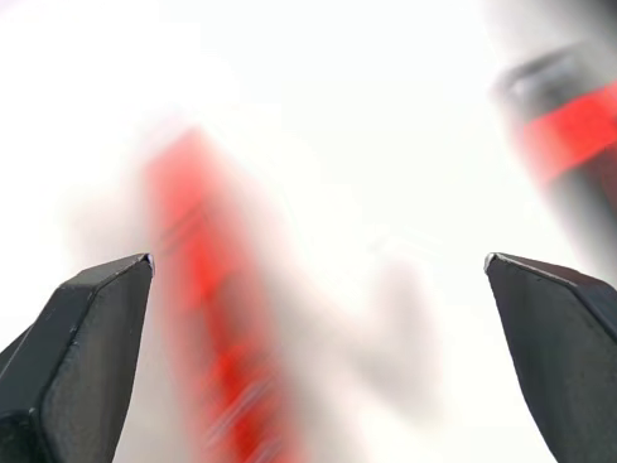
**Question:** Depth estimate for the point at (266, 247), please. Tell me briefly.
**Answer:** Roughly 148 mm from the viewpoint.

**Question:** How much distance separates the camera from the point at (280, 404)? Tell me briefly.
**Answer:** Close to 132 mm.

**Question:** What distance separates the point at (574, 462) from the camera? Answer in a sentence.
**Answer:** Its depth is about 77 mm.

